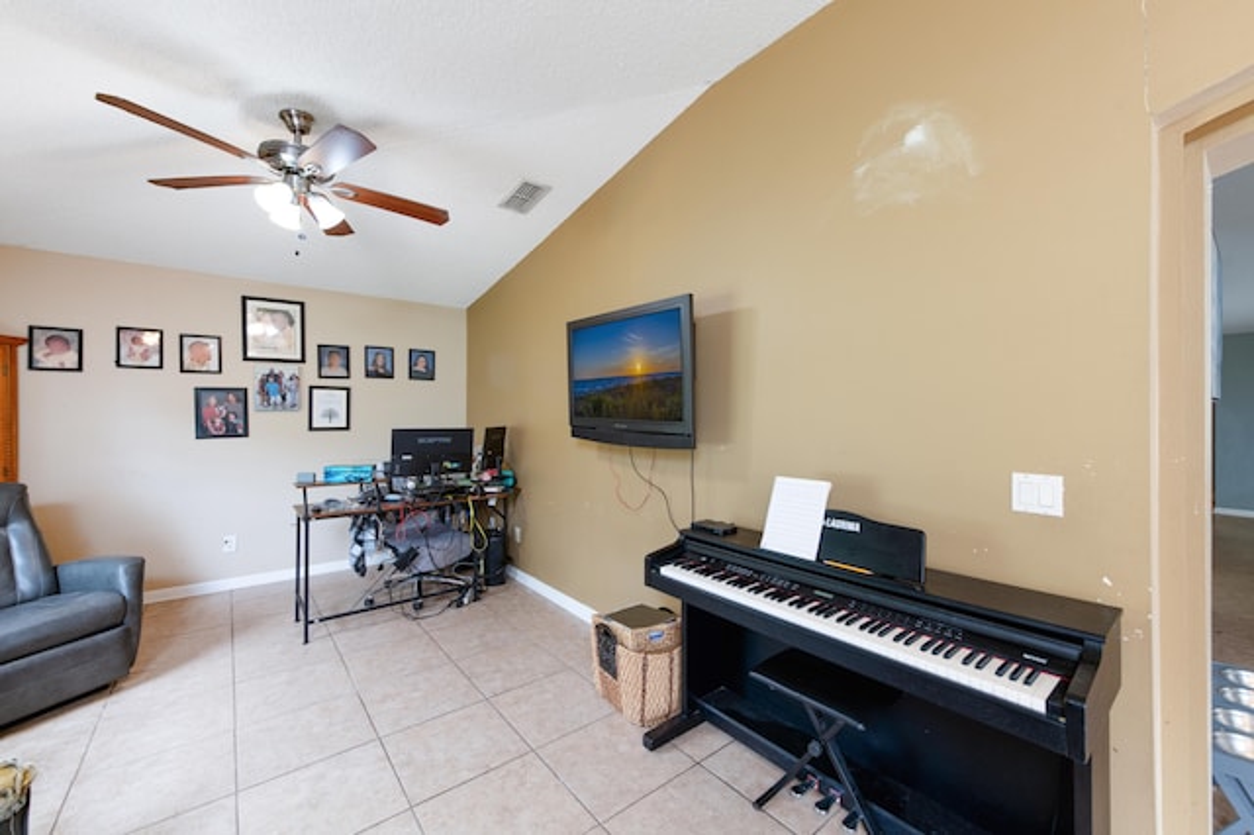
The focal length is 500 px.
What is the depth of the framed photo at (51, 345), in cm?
331.4
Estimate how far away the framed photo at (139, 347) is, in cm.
356.4
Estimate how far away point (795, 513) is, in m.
1.871
